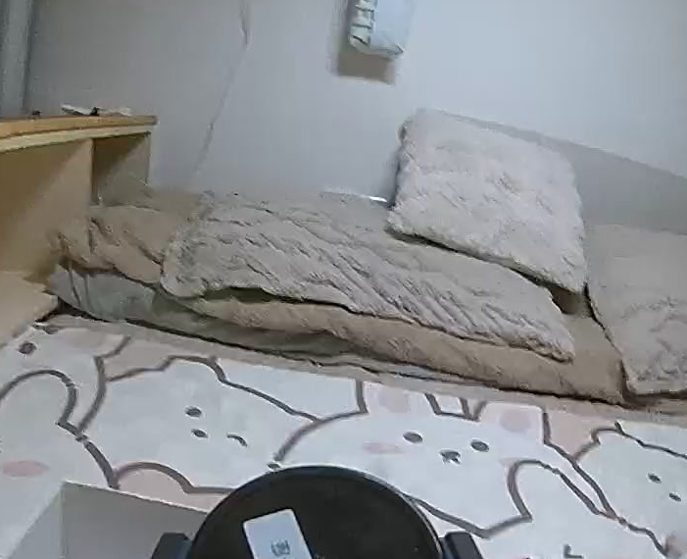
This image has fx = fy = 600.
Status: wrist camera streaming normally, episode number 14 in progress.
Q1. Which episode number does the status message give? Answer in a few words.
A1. Episode 14

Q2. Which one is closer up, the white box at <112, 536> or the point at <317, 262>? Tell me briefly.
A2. The white box at <112, 536>, by the look of it.

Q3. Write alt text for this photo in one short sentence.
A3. A low seat with fluffy beige covers sits against a pale wall, behind a mat with cartoon animal drawings.

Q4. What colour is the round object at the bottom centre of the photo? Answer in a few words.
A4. Black

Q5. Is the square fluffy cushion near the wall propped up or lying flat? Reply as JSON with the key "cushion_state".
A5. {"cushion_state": "propped up"}

